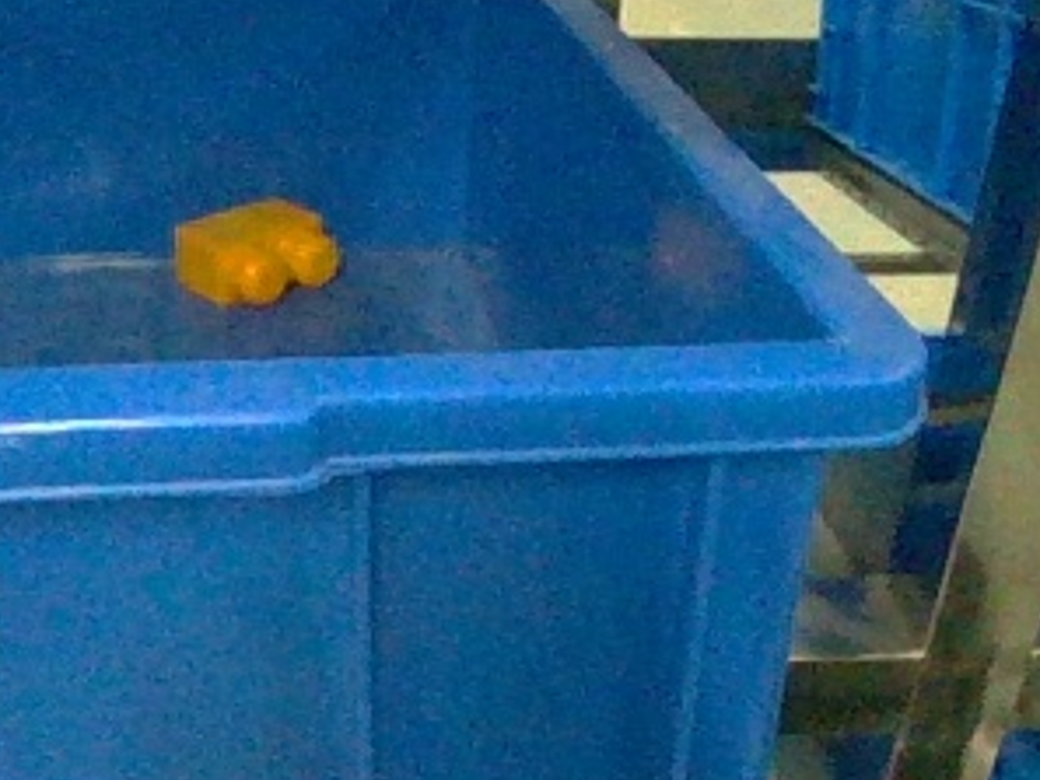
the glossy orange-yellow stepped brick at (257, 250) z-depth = 26 in.
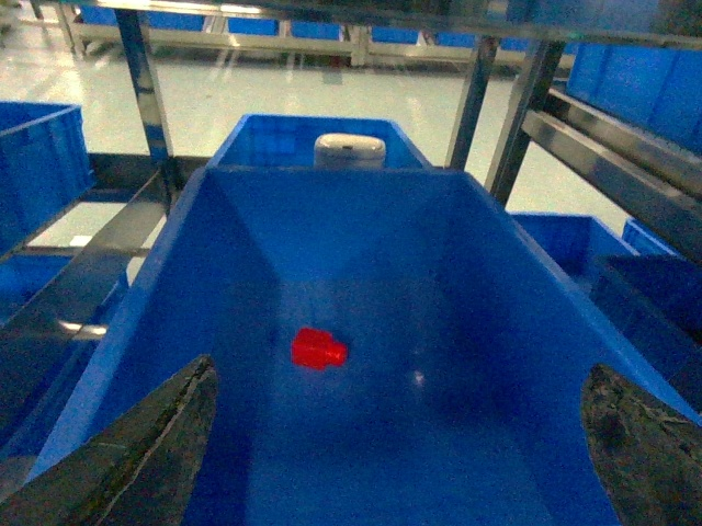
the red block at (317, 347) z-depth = 19 in.
